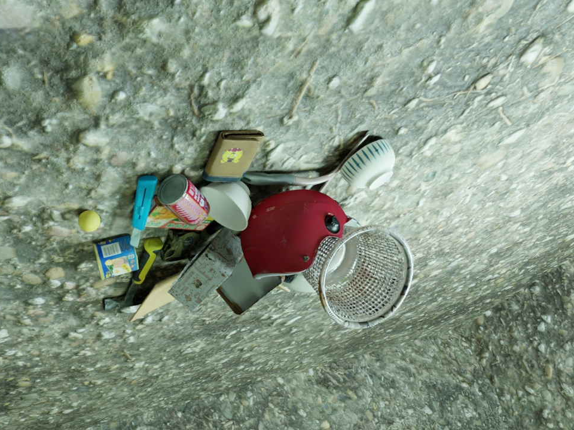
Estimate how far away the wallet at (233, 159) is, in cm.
99.7
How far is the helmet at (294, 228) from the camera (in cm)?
112.1
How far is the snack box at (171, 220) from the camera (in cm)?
112.3
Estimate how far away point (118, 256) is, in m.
1.145
